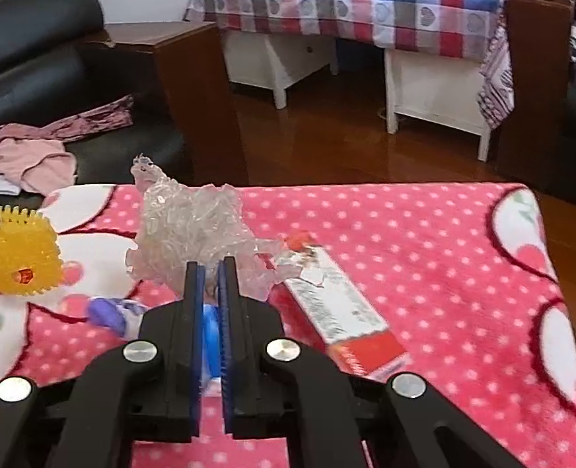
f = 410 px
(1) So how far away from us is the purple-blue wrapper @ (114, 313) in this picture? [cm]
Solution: 27.7 centimeters
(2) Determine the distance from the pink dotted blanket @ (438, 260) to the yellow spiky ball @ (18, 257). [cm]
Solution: 30.1 centimeters
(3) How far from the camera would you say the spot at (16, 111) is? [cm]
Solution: 93.7 centimeters
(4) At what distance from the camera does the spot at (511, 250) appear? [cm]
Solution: 30.2 centimeters
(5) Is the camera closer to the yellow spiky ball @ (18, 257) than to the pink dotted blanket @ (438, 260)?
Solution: yes
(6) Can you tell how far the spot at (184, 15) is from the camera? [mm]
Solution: 1582 millimeters
